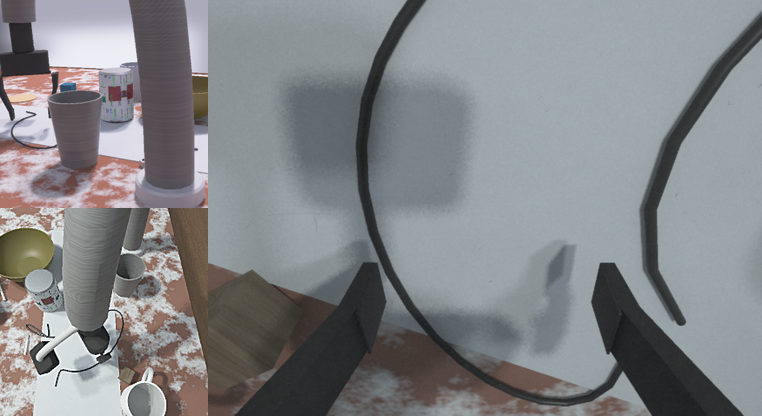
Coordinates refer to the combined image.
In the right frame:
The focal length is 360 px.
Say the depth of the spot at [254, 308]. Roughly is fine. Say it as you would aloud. One hundred forty-nine millimetres.
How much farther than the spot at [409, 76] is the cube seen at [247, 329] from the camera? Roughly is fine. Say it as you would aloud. Thirty millimetres.
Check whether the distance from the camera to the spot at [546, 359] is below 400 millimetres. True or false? True.
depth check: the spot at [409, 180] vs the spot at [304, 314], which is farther The spot at [304, 314].
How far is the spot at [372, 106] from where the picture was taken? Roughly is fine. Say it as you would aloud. One hundred seventeen millimetres.
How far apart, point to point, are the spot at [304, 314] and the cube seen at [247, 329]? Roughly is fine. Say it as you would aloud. Thirty-one millimetres.
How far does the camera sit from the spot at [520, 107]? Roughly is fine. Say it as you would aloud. One hundred seventeen millimetres.
